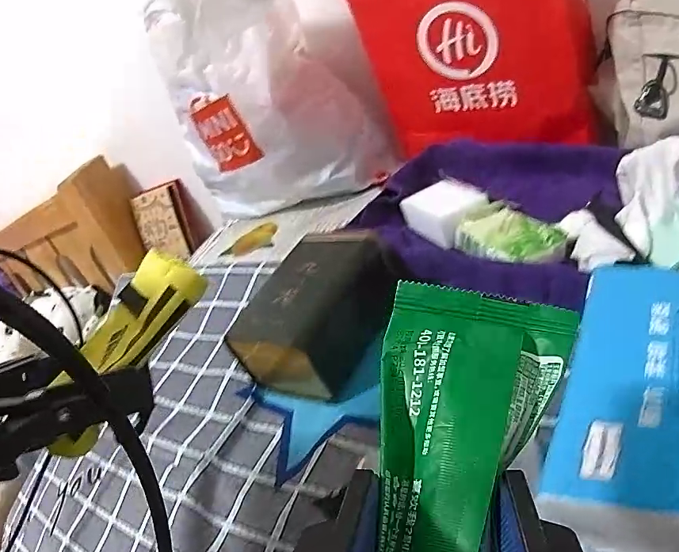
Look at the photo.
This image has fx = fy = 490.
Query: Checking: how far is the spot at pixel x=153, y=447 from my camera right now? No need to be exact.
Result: approx. 14 inches
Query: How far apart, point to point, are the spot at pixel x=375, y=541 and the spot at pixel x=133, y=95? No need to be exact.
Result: approx. 40 inches
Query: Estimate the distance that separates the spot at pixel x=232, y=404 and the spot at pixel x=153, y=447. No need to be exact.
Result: approx. 3 inches
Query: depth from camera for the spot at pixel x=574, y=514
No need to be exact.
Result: approx. 6 inches
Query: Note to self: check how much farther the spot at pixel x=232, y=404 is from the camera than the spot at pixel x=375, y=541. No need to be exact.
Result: approx. 11 inches
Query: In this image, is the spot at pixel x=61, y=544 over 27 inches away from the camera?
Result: no
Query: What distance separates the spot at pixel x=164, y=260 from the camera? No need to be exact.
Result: approx. 9 inches
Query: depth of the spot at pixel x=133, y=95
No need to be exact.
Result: approx. 35 inches
